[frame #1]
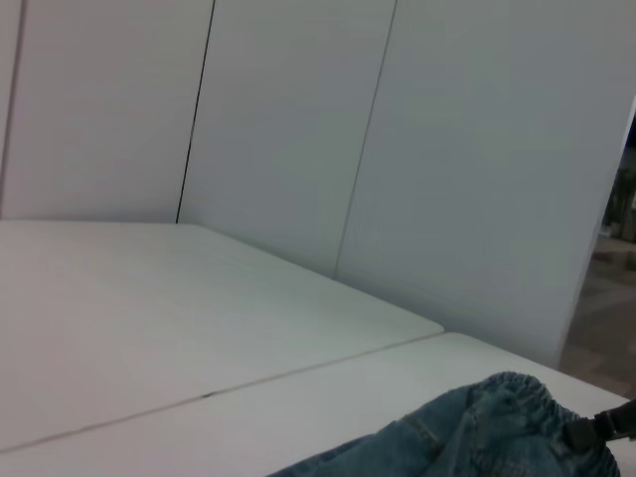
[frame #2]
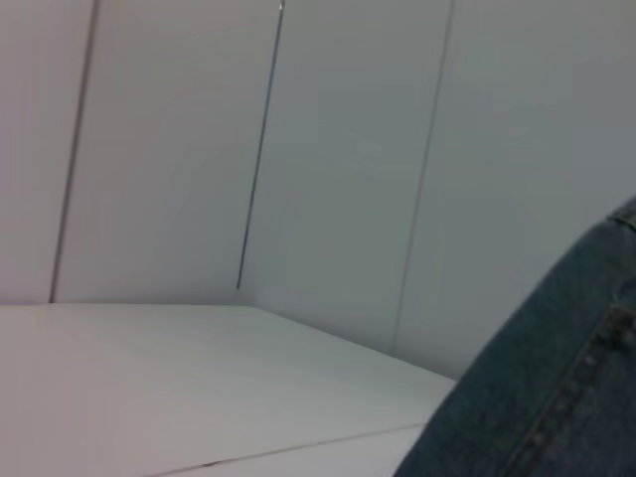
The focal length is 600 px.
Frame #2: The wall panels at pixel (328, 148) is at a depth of 109.4 centimeters.
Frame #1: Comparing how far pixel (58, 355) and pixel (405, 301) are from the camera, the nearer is pixel (58, 355).
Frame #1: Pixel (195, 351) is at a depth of 59.1 centimeters.
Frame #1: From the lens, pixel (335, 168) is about 103.9 centimeters away.
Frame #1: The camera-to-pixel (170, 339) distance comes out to 61.2 centimeters.
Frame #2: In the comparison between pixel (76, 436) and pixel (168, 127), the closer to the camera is pixel (76, 436).
